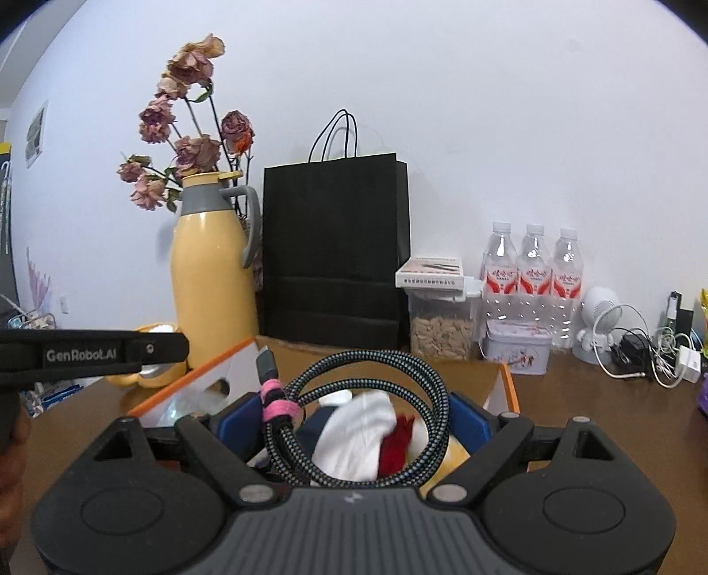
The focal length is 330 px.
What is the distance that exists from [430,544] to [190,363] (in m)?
0.53

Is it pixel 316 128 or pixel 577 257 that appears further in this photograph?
pixel 316 128

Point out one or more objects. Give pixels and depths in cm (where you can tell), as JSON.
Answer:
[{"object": "open cardboard box", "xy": [199, 376], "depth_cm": 33.7}, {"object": "coiled braided cable", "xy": [367, 412]}]

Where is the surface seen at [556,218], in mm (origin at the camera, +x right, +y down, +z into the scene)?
(364, -181, 496)

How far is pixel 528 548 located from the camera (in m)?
0.04

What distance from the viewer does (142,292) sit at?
0.88 metres

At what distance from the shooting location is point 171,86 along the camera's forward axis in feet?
1.37

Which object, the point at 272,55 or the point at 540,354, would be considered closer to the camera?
the point at 540,354

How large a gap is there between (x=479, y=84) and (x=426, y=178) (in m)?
0.22

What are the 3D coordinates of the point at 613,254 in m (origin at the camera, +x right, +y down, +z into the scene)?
(0.488, -0.121, 0.471)

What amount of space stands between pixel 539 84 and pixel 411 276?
46.0 centimetres

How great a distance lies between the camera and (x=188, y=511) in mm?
46

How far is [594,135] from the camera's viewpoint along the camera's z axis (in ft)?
1.36

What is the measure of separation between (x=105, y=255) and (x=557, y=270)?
4.298 feet

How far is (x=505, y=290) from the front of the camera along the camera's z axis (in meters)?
0.52

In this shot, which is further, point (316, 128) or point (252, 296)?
point (316, 128)

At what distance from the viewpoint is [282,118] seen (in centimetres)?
59.4

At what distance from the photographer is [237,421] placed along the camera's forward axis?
110mm
